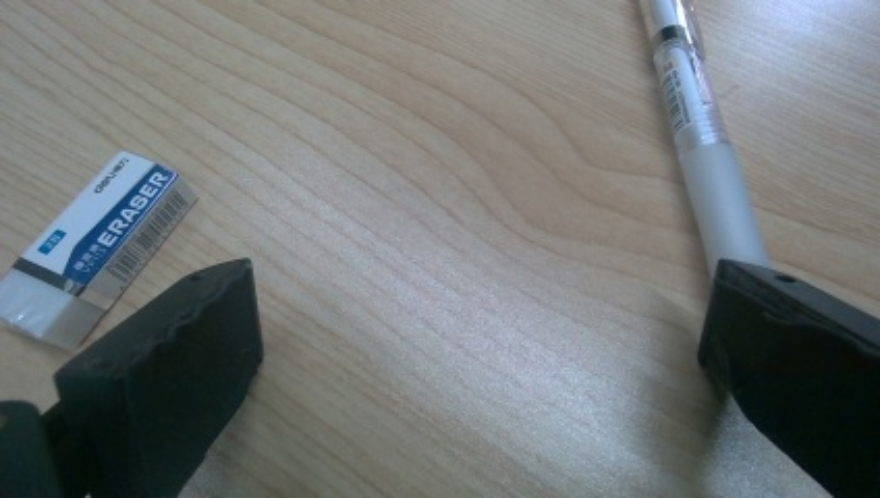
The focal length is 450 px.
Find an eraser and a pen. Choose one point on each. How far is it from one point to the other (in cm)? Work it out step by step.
Eraser: pixel (71, 274), depth ≈ 9.3 cm
Pen: pixel (706, 156), depth ≈ 10.8 cm
Offset across the image ≈ 14.4 cm
Depth offset = 10.8 - 9.3 = 1.5 cm
Total distance = √(offset across the image² + depth offset²) = √(14.4² + 1.5²) = 14.5 cm
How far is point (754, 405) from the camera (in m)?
0.073
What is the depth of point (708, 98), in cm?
11.6
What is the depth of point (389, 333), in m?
0.099
